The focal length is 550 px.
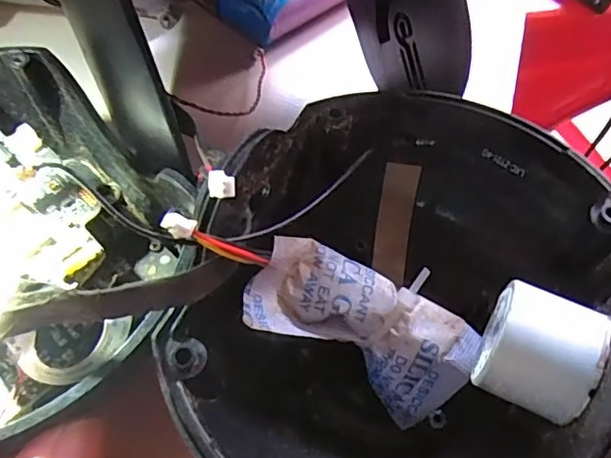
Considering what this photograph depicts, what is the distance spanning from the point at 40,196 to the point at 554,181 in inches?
5.28

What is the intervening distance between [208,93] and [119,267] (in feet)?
0.305

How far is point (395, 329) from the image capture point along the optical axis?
0.135 meters

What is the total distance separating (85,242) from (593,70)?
1.071 feet

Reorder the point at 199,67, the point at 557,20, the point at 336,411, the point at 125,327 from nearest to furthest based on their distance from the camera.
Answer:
the point at 125,327
the point at 336,411
the point at 199,67
the point at 557,20

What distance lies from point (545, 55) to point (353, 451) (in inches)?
11.01

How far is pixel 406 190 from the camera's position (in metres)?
0.163

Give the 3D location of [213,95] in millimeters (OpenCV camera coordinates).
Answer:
(-37, -53, 219)

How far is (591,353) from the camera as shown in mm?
104

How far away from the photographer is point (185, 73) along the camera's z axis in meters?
0.226

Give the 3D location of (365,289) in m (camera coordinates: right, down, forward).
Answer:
(0.014, 0.015, 0.133)

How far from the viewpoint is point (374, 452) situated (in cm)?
14.3

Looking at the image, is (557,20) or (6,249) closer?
(6,249)

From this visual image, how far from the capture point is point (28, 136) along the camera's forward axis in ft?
0.512

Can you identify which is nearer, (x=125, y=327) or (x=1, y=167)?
(x=125, y=327)

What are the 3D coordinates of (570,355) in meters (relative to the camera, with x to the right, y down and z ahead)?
(0.050, 0.024, 0.105)

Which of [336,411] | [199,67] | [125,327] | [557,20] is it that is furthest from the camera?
[557,20]

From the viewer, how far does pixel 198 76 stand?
227 millimetres

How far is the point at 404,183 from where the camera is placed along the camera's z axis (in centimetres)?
16.2

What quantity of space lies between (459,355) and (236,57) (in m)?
0.158

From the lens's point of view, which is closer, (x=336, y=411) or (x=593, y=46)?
(x=336, y=411)

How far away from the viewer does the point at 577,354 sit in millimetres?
105

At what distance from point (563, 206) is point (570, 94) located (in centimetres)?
25.0
